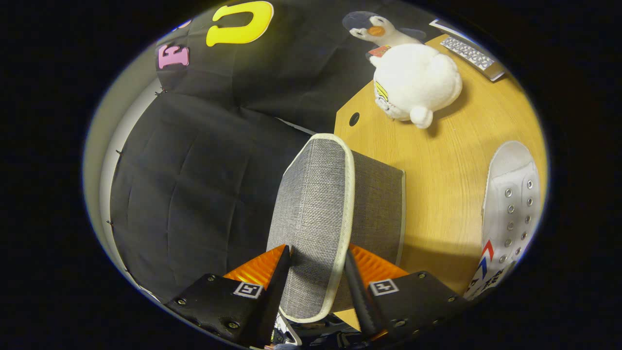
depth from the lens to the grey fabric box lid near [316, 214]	0.141m
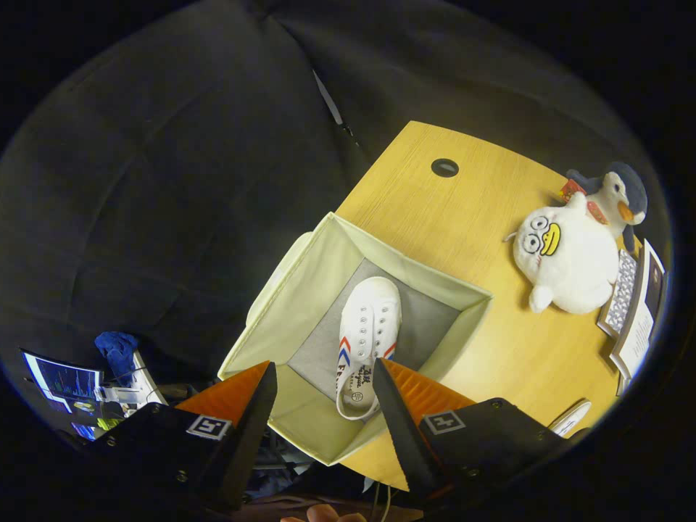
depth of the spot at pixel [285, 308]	0.267m
